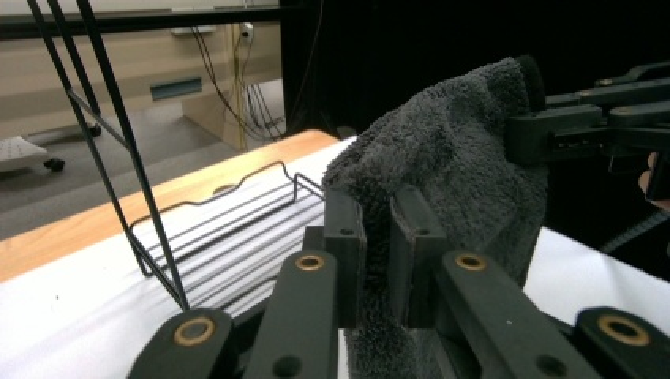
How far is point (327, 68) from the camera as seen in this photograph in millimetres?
1429

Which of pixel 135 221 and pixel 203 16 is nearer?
pixel 135 221

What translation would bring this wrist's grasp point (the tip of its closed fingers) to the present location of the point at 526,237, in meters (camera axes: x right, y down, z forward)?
(0.087, 0.017, 0.058)

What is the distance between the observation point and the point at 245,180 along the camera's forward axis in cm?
49.4

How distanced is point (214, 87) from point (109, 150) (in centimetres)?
63.7

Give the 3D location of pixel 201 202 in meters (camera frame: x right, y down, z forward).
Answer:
(-0.175, 0.017, 0.446)

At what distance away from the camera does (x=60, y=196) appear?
4.470 feet

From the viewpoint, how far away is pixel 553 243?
0.42m

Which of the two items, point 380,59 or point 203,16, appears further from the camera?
point 380,59

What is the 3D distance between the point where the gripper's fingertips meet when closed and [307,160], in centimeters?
45.0

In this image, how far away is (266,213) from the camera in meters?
0.44

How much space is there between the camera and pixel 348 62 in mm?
1385

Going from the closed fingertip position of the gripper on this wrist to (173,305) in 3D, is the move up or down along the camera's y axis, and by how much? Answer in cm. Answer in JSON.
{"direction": "down", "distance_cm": 10.0}

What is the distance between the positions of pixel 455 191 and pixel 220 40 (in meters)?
1.54

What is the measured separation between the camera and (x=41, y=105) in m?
1.12

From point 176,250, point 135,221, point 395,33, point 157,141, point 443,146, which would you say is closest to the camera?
point 443,146

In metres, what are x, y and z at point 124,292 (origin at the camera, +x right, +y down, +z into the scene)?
(-0.201, 0.098, 0.324)

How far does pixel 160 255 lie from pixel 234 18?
3.210 feet

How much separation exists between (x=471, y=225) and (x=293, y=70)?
1.46 m

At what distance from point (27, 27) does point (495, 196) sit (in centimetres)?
104.0

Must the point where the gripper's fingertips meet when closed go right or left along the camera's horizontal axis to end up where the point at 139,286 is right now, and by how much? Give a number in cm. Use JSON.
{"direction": "left", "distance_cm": 20.0}

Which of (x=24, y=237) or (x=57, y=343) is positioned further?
(x=24, y=237)

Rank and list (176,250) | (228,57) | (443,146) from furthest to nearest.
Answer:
(228,57), (176,250), (443,146)

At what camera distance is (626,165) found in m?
0.19

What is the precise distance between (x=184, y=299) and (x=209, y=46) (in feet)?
4.66

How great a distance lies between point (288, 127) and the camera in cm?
164.3

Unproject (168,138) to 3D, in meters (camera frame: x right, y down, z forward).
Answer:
(-0.892, -0.276, 1.822)
